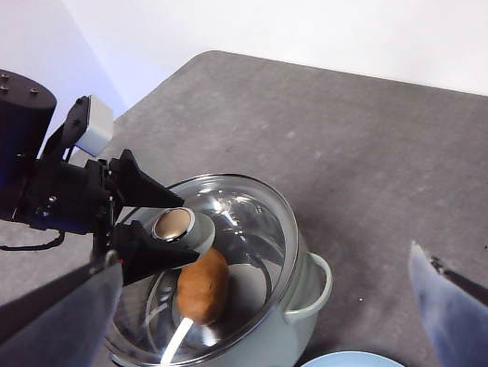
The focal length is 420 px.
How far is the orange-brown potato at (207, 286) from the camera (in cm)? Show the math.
True span ≈ 5.7 cm
Edge pixels: (177, 286), (227, 286)
Span in pixels = 227 − 177 = 50 px
Distance from the camera = focal length × true span ÷ span in pixels = 420 × 5.7 ÷ 50 = 47.9 cm
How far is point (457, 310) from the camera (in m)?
0.106
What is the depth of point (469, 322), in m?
0.102
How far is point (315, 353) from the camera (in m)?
0.488
